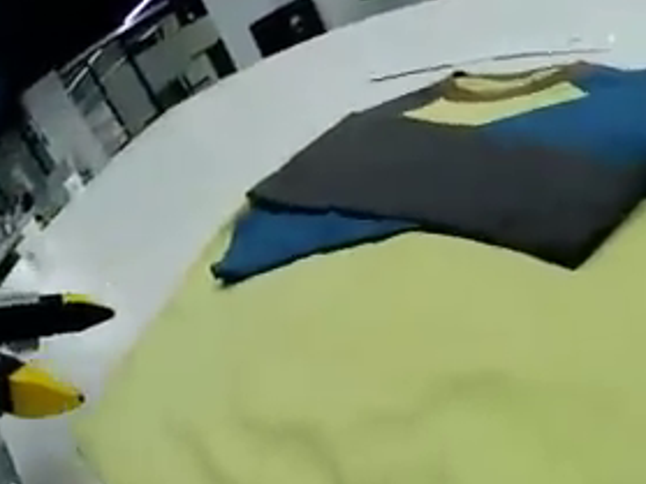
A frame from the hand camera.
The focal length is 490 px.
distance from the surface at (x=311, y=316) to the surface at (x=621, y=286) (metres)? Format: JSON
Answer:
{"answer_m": 0.155}
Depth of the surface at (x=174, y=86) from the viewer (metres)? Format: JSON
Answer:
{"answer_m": 5.740}
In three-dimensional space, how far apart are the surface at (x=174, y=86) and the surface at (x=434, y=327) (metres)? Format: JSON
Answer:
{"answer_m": 6.217}
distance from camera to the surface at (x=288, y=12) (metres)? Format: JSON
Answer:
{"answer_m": 2.727}
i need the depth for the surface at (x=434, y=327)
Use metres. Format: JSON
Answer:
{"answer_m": 0.203}
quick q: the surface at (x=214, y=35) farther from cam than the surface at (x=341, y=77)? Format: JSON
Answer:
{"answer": true}
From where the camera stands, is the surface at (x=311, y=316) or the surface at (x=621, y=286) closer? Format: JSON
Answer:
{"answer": "surface at (x=621, y=286)"}
